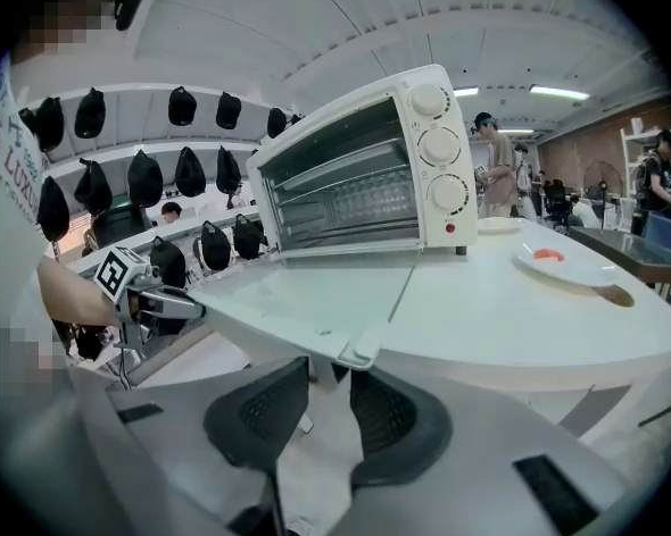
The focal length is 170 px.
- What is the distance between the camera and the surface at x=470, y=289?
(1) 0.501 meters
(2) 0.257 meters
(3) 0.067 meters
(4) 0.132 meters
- 4
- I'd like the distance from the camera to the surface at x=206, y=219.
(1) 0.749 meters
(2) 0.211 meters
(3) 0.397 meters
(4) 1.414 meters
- 1
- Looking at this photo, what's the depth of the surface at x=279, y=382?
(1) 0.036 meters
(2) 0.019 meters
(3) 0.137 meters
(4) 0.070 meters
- 4
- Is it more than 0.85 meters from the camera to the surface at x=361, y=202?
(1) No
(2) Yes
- 1
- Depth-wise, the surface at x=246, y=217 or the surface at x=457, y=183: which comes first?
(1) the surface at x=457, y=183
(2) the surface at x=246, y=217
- 1
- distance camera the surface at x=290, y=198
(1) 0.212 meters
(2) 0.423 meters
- 2
